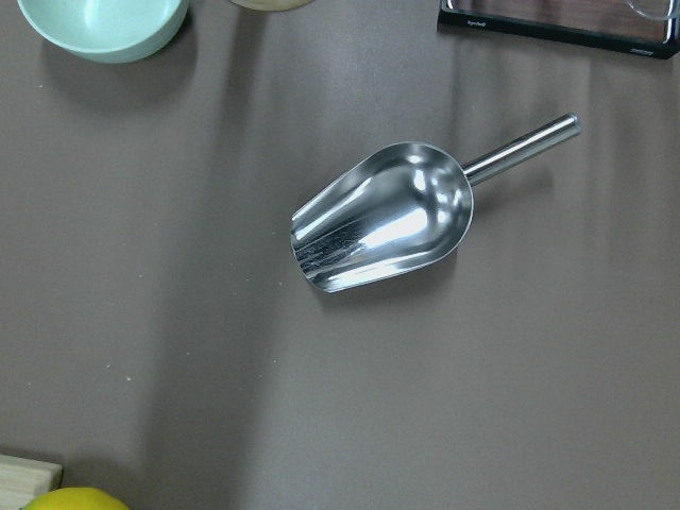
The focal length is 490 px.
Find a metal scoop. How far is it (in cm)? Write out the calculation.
Position in the image: (393, 215)
Endpoints: (297, 261), (579, 120)
Apparent size = sqrt((579 - 297)**2 + (261 - 120)**2) = 315 px
Real size ~ 23.9 cm
Distance from the camera = focal length * real size / apparent size = 490 * 23.9 / 315 = 37.2 cm
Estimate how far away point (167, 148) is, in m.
0.42
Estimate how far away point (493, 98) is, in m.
0.43
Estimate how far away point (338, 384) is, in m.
0.40
